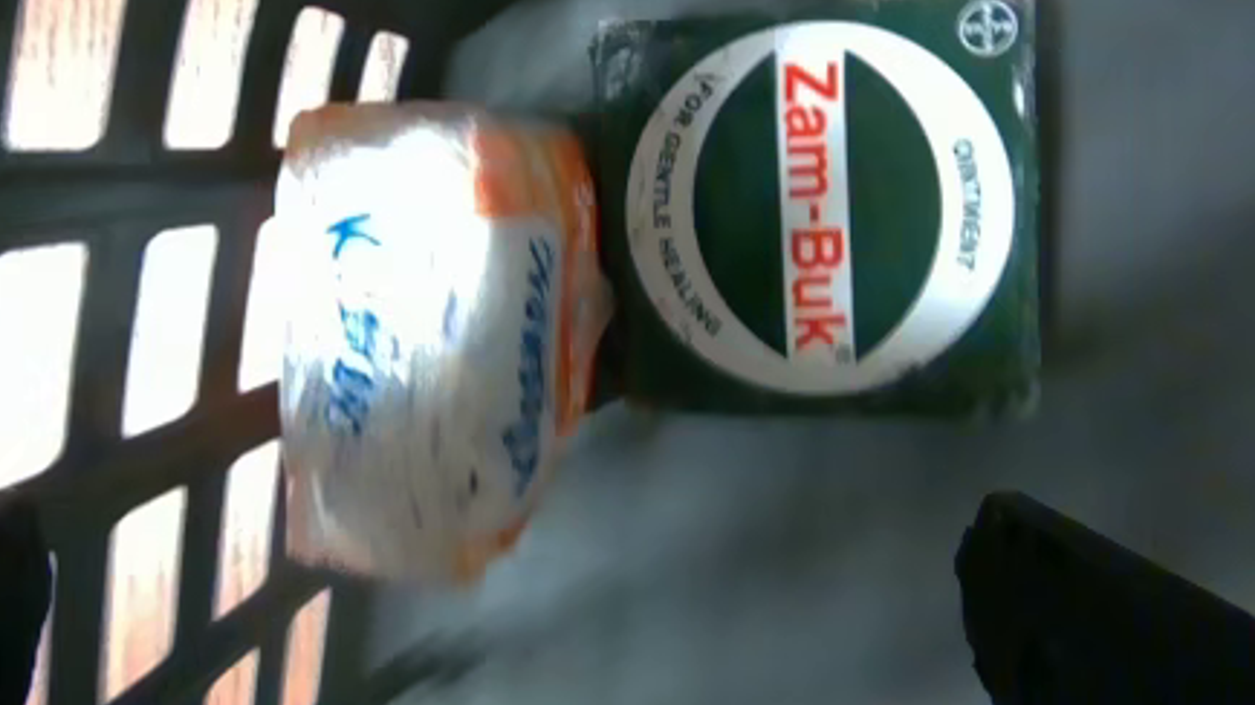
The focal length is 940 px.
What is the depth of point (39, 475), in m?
0.099
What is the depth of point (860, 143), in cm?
15.1
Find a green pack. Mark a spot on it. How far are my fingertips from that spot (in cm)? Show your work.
Where the fingertips would meet: at (484, 551), depth ~ 9.5 cm
Green pack: at (816, 131), depth ~ 15.2 cm
Forward = object depth - fingertip depth = 15.2 - 9.5 = 5.7 cm
Right of the fingertips ~ 5.3 cm
Down from the fingertips ~ -4.8 cm
Straight-line distance = sqrt(forward**2 + right**2 + down**2) = sqrt(5.7**2 + 5.3**2 + (-4.8)**2) = 9.1 cm
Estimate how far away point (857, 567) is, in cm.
16.7
